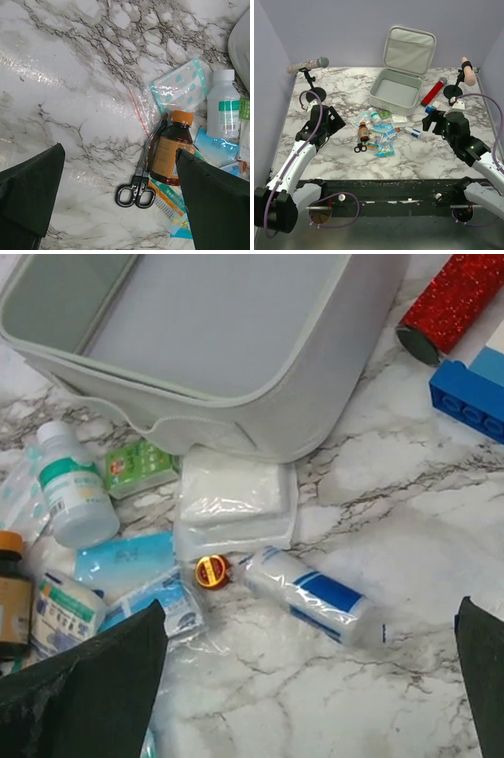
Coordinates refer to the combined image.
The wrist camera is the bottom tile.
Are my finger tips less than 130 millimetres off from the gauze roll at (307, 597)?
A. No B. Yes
A
